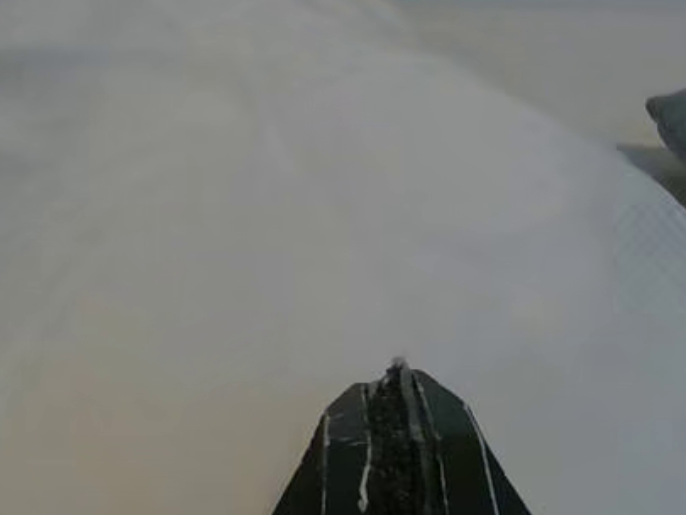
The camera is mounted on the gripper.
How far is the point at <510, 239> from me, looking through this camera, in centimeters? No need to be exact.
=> 19
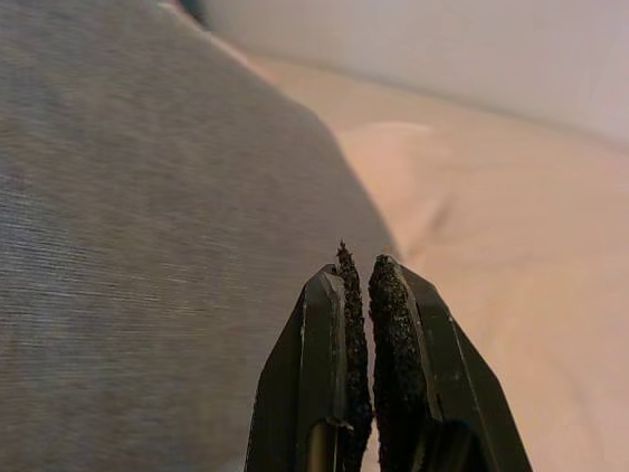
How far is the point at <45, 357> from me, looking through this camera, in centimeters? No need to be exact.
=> 11
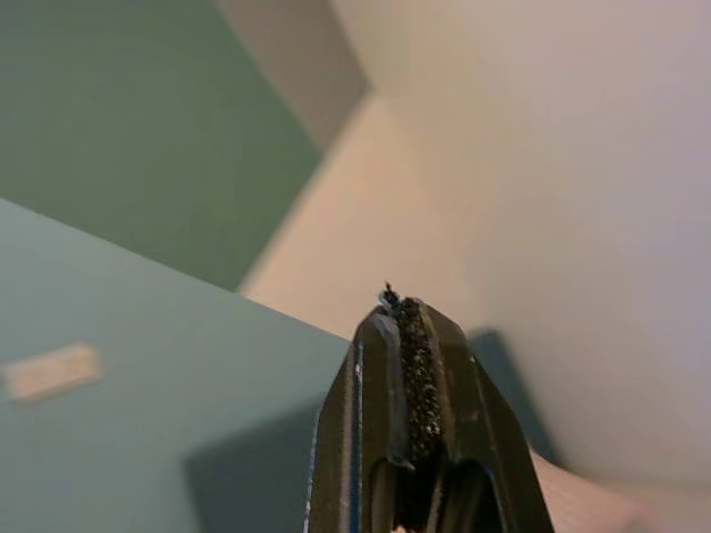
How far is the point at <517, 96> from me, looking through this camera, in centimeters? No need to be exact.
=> 84
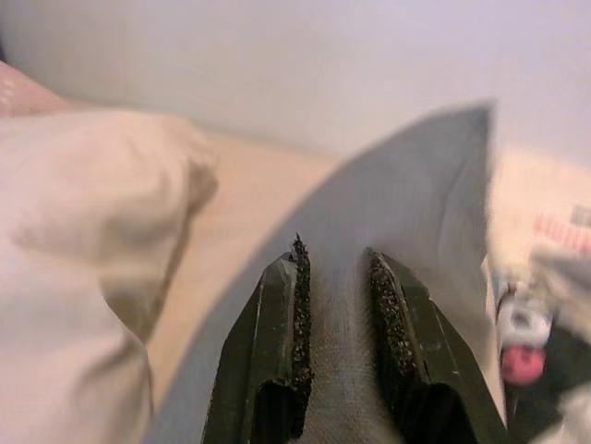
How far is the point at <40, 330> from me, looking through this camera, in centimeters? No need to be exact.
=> 21
